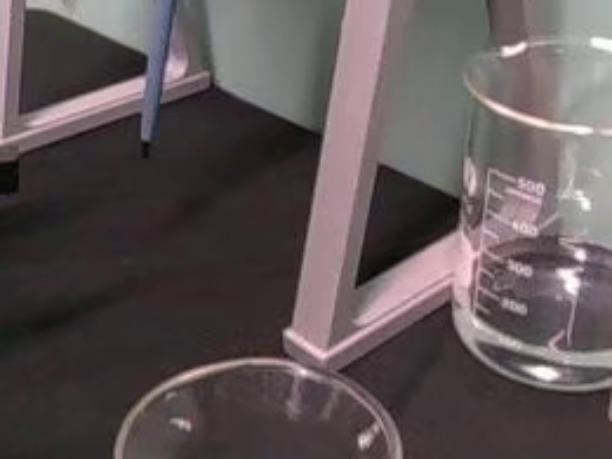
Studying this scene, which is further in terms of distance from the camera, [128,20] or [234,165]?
[128,20]

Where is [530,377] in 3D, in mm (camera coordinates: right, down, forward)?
(89, 59, 380)

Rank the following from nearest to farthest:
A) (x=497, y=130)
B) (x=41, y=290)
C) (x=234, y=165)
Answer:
(x=497, y=130)
(x=41, y=290)
(x=234, y=165)

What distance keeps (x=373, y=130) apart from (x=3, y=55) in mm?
286

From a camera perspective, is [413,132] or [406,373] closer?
[406,373]

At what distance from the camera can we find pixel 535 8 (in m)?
0.395

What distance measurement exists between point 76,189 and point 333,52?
172 mm

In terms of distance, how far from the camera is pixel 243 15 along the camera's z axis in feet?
1.981

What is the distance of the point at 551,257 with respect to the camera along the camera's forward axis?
35.2 centimetres

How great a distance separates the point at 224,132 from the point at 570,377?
0.946ft

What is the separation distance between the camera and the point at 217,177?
0.535 metres

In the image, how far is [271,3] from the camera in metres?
0.580

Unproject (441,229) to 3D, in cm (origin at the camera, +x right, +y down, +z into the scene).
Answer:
(6.9, 0.0, 48.5)

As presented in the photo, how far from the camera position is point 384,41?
33.4 cm

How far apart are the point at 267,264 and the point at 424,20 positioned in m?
0.153

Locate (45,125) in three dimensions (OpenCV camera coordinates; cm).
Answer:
(-16.5, -6.6, 57.4)

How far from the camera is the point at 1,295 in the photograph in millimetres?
433

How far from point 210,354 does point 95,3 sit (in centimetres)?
44.6

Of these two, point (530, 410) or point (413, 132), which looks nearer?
point (530, 410)

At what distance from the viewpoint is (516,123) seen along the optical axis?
329 mm

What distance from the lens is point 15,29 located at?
53.7cm

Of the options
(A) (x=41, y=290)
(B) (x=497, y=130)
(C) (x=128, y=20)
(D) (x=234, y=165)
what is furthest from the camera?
(C) (x=128, y=20)

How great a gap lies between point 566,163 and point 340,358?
0.403ft
